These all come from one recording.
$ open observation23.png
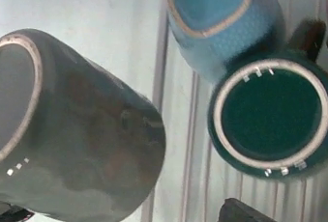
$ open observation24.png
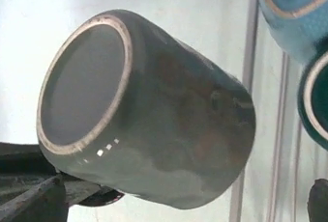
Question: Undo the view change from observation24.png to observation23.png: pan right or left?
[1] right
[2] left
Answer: 2

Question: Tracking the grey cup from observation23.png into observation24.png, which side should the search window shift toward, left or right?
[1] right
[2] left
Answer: 1

